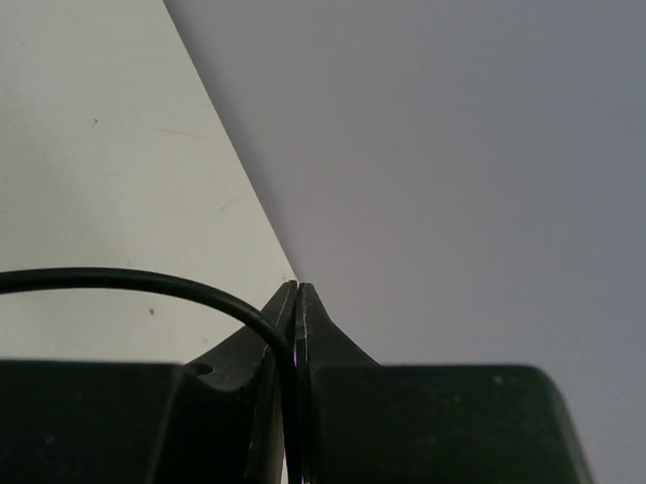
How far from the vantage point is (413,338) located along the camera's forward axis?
1.869 ft

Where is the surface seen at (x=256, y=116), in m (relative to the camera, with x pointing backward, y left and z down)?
(-0.549, 0.086, -0.163)

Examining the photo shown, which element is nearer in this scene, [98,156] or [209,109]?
[98,156]

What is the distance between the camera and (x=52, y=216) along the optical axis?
382mm

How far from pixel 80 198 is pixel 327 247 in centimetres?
30.3

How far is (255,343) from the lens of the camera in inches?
3.62

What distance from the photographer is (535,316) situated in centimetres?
47.2

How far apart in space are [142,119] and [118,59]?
7.0 cm

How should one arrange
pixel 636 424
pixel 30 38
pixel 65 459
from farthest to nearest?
pixel 636 424, pixel 30 38, pixel 65 459

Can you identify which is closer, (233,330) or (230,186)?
(233,330)

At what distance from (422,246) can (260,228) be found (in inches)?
8.66

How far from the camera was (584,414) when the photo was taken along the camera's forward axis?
1.602ft

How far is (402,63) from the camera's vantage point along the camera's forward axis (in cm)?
43.4

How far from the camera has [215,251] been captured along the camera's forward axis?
0.52 m

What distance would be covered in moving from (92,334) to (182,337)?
0.10 meters

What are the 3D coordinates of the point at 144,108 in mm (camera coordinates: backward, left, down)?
(-479, 205, -153)

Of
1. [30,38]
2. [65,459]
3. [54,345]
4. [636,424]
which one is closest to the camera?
[65,459]

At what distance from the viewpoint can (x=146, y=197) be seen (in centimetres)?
45.9

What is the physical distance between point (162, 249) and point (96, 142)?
0.13m

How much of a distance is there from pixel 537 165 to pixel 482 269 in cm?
12.9

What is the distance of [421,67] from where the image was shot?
1.399ft

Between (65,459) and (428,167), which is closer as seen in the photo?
(65,459)

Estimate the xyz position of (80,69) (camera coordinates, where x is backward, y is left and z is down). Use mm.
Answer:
(-431, 251, -179)
